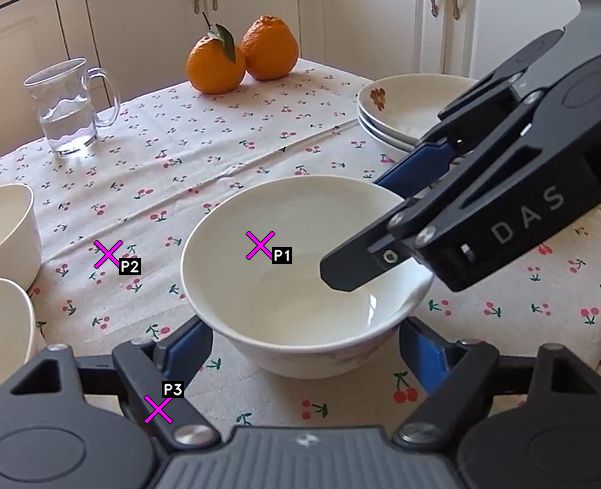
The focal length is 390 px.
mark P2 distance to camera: 249mm.
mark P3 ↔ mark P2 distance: 212mm.
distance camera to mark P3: 68mm.
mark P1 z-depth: 193mm.
